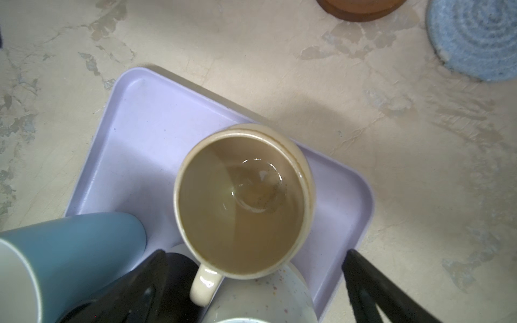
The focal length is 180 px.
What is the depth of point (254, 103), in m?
0.202
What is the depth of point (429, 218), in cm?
17.6
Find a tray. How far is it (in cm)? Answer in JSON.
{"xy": [159, 117], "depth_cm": 21.6}
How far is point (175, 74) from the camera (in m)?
0.216
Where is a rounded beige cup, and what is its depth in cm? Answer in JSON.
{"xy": [245, 194], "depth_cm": 18.8}
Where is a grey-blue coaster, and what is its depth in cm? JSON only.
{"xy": [471, 27], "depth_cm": 16.7}
